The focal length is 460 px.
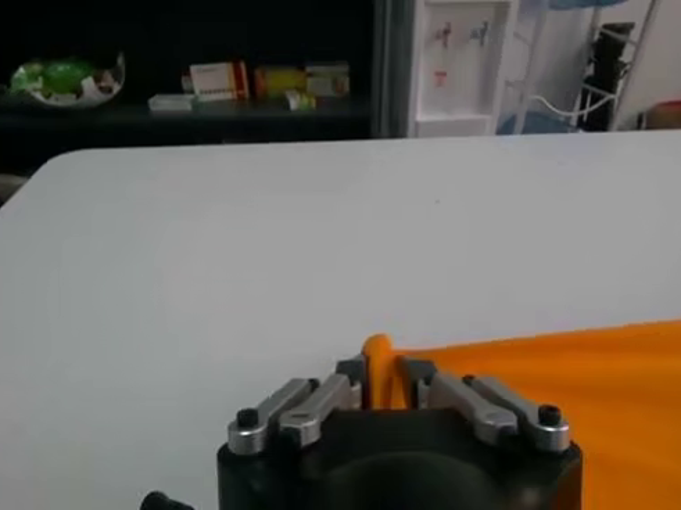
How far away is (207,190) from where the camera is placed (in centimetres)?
37.1

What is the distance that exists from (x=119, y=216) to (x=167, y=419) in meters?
0.188

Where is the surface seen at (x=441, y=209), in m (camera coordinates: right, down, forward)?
(0.078, -0.034, 0.345)

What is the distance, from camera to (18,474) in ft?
0.630

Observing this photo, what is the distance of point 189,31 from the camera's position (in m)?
1.511

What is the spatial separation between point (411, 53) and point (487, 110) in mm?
316

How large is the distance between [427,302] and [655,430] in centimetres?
13.7

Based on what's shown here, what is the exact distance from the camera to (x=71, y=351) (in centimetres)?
24.3

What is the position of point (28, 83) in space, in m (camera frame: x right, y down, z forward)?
(-0.912, -0.500, 1.363)

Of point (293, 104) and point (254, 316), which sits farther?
point (293, 104)

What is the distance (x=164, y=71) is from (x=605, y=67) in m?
1.540

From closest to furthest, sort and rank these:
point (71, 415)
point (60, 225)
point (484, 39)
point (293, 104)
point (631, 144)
point (71, 415) < point (60, 225) < point (631, 144) < point (484, 39) < point (293, 104)

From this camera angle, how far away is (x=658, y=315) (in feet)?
0.836

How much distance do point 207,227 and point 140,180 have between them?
9.8 centimetres

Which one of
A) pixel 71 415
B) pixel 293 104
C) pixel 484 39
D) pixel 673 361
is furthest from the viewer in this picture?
pixel 293 104

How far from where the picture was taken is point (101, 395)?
0.221 metres

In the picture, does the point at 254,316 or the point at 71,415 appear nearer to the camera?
the point at 71,415

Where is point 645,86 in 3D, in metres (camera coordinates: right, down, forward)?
(1.226, -0.676, 1.764)

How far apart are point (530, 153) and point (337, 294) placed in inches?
10.17

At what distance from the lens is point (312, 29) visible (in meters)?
1.524

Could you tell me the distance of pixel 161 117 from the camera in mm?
1430

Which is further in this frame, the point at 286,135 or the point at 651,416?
the point at 286,135

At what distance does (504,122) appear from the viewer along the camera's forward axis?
1.646 m
